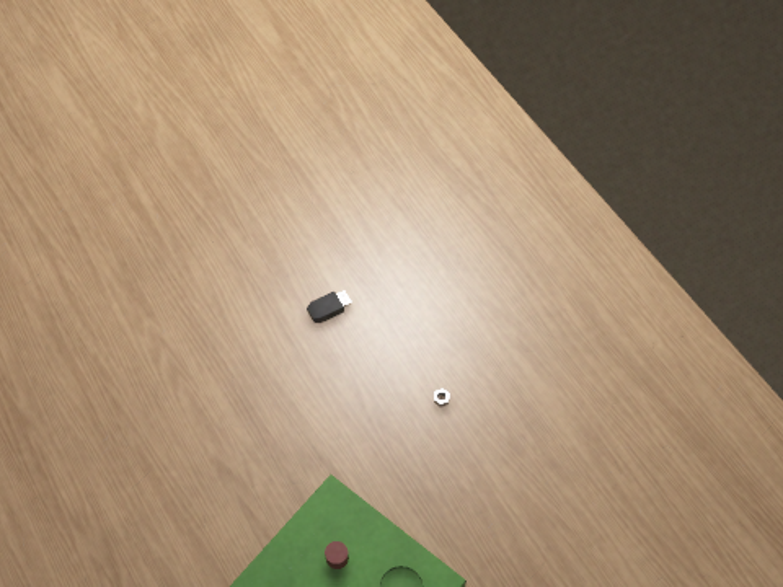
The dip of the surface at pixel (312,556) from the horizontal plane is 0 deg.
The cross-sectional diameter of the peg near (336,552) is 1.8 cm.
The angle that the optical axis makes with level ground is 59 deg.
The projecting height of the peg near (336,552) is 1.4 cm.
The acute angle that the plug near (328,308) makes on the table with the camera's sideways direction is 28 deg.
